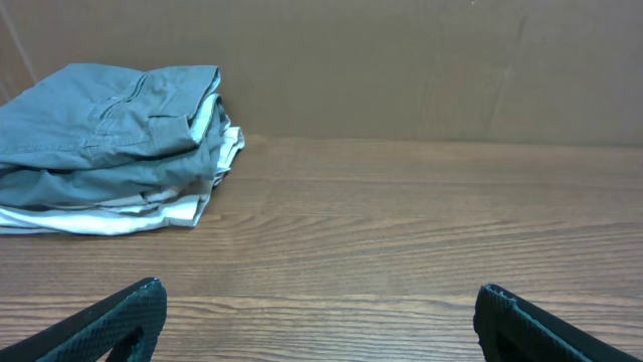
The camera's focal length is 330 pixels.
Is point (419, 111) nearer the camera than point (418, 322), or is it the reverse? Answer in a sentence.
Comparing how far point (419, 111) and point (418, 322) are from the camera, the nearer is point (418, 322).

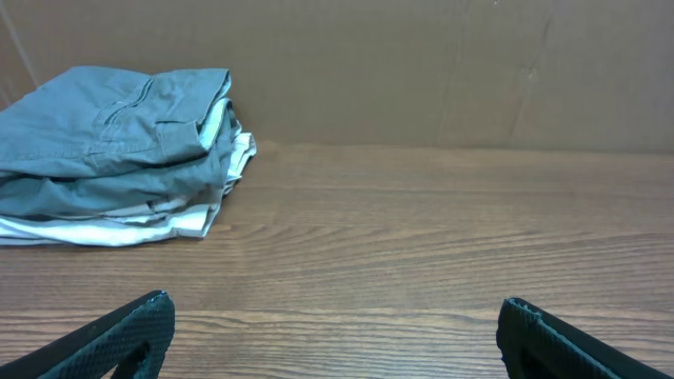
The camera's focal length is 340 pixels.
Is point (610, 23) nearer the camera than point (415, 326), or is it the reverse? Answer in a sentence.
Comparing how far point (610, 23) and point (415, 326) are from the camera, the nearer is point (415, 326).

